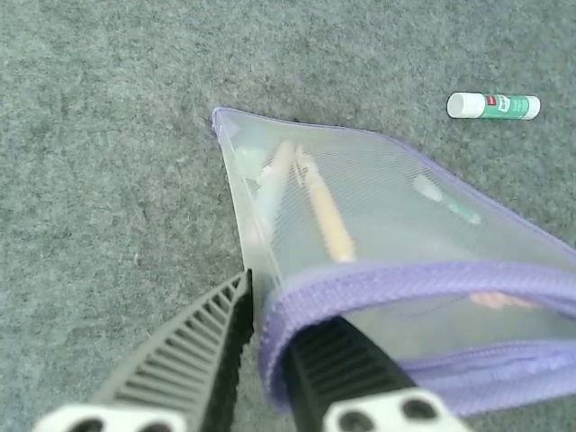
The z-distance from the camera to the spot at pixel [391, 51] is 0.328 m.
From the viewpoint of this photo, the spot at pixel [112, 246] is 0.250 m away.
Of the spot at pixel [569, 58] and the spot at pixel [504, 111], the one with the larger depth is the spot at pixel [569, 58].
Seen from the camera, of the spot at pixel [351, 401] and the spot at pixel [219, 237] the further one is the spot at pixel [219, 237].
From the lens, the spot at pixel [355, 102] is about 0.313 m away.
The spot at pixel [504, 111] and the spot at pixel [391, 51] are 0.106 m apart.
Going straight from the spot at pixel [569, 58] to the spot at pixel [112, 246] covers 0.438 m.
